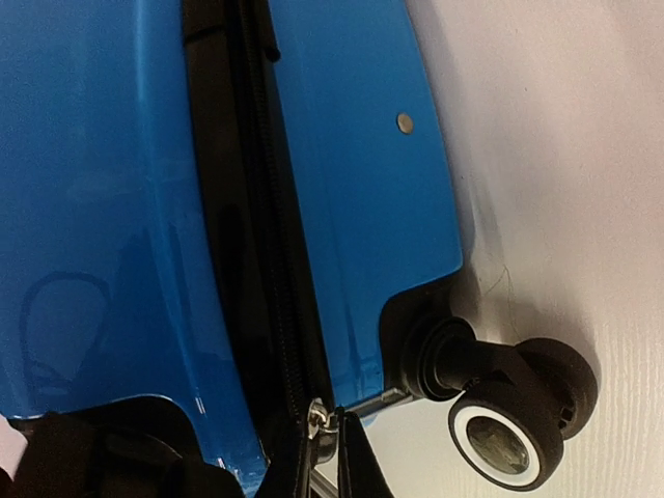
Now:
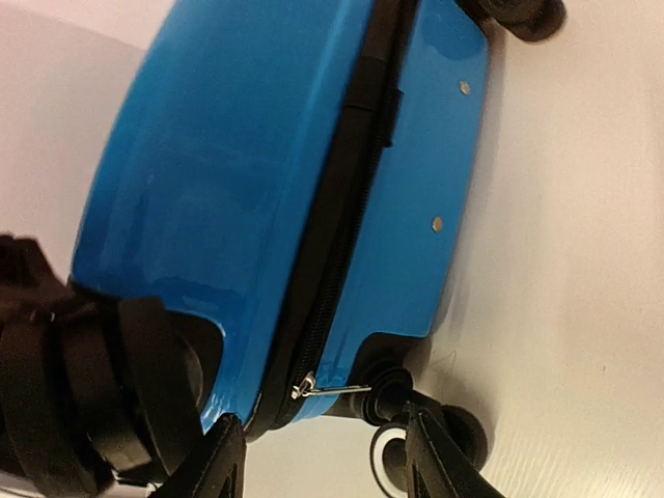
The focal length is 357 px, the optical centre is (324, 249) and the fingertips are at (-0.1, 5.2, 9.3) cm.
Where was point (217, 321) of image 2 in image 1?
[160, 394]
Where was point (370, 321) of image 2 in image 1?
[376, 287]
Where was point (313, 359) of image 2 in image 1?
[307, 382]
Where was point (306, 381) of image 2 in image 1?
[313, 414]
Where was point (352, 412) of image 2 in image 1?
[411, 394]
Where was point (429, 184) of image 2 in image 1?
[366, 78]
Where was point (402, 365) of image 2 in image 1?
[450, 314]
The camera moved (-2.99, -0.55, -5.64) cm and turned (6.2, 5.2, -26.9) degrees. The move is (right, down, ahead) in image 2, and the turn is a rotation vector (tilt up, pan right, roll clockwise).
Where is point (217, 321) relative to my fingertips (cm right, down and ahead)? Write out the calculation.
Same point in image 1: (160, 394)
Lens distortion: too large to triangulate
Depth by eye ~ 14.3 cm
Right of the camera ~ -4.5 cm
Down from the camera ~ 3.0 cm
From the fingertips = (right, down, depth) - fingertips = (-4.5, 3.0, 14.3) - (-0.1, 5.2, 9.3) = (-4.4, -2.2, 5.0) cm
Would the fingertips close on that exact spot? no
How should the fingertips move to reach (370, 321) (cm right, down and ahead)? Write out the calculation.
Same point in image 1: (376, 287)
Lens distortion: small
With the camera's turn undone = (376, 287) rotated by (-6.2, -5.2, 26.9) degrees = (313, 337)
Shift in x = 313 - 370 = -57 px
Pixels from centre = 313 - 324 = -11 px
Depth = (focal length * move right - pixels from centre * move ahead) / shift = (357 * (-2.99) - (-11) * (-5.64)) / (-57) = (-1067.43 - 62.04) / (-57) = -1129.47 / (-57) = 19.8 cm
Right of the camera = (x - centre x) * depth / focal length = (370 - 324) * 19.8 / 357 = 2.6 cm
Down from the camera = (y - centre y) * depth / focal length = (321 - 249) * 19.8 / 357 = 4.0 cm
From the fingertips = (right, down, depth) - fingertips = (2.6, 4.0, 19.8) - (-0.1, 5.2, 9.3) = (2.7, -1.2, 10.5) cm
Would the fingertips close on that exact spot? no
